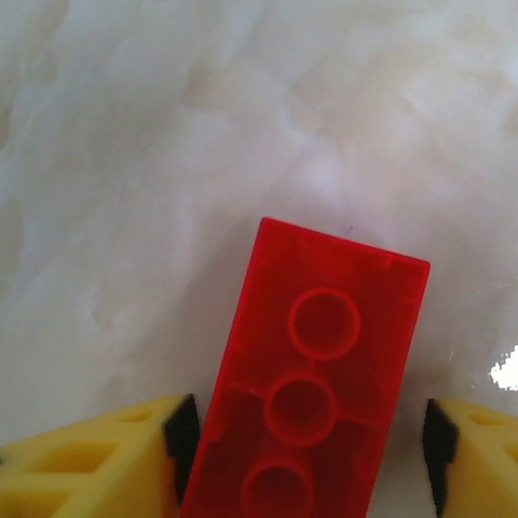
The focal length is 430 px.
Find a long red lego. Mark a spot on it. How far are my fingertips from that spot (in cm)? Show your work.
Where the fingertips would meet: at (311, 417), depth ≈ 9.4 cm
Long red lego: at (297, 426), depth ≈ 7.5 cm
Ahead = object depth − fingertip depth = 7.5 − 9.4 = -1.9 cm
Right of the fingertips ≈ -0.3 cm
Down from the fingertips ≈ -0.5 cm
Distance = √(ahead² + right² + down²) = √((-1.9)² + (-0.3)² + (-0.5)²) = 2.0 cm
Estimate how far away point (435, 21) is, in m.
0.102
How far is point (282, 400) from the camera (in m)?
0.075
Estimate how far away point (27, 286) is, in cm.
9.7
